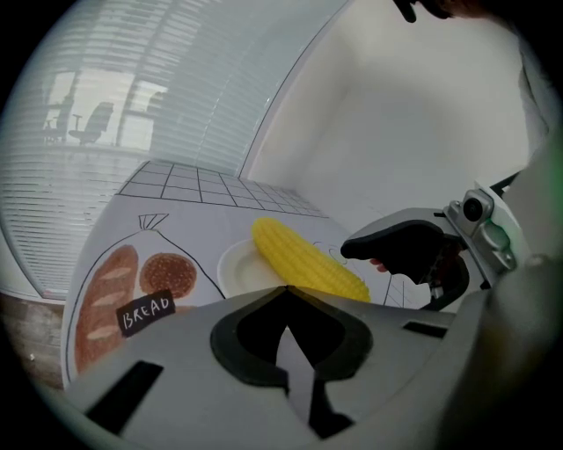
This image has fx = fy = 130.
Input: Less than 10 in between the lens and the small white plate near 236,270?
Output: yes
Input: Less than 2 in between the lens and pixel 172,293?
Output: no
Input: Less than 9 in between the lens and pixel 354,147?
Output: no
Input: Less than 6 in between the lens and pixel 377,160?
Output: no
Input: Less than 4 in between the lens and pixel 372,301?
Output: no
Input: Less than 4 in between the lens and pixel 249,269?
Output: no
